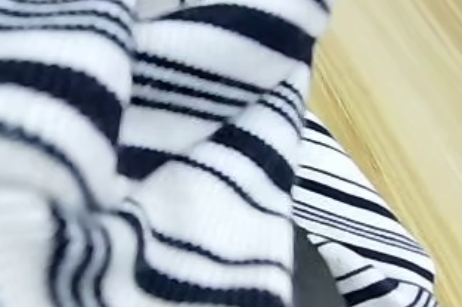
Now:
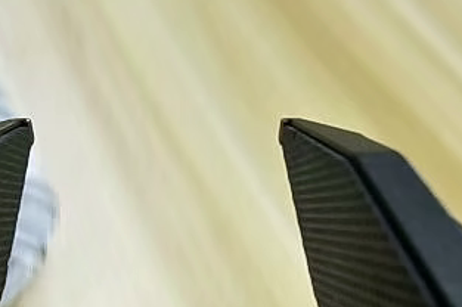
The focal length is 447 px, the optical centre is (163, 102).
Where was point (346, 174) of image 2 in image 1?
on the gripper
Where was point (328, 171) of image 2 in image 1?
on the gripper
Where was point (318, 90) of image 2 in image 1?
out of view
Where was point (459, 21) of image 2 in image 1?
out of view
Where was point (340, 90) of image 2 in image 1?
out of view
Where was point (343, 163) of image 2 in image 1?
on the gripper
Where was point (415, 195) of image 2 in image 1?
on the gripper
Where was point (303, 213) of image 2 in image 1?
on the gripper
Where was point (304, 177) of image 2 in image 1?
on the gripper
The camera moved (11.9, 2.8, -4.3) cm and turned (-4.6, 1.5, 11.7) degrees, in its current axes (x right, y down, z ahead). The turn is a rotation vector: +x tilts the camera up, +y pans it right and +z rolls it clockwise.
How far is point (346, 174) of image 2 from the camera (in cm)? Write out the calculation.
Same point in image 1: it moves with the camera, so can't triangulate
Estimated depth ≈ 6.9 cm
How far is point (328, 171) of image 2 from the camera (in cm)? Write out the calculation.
Same point in image 1: it moves with the camera, so can't triangulate
Estimated depth ≈ 7.5 cm
